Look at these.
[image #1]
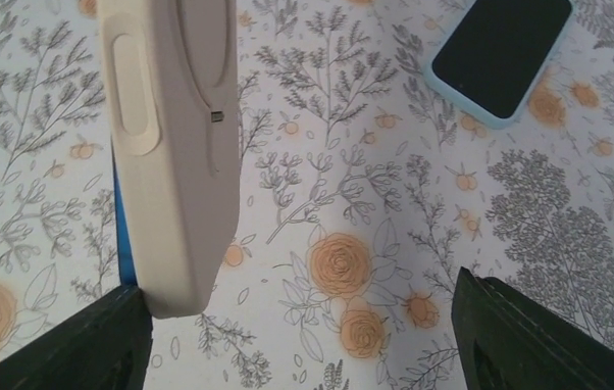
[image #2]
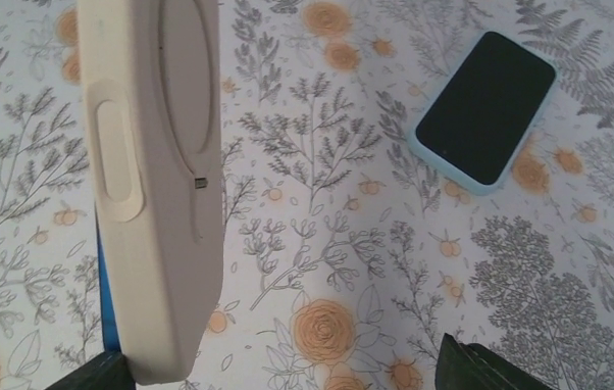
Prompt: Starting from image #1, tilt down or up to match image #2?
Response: Up

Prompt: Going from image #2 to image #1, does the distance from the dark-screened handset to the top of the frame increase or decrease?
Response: Decrease

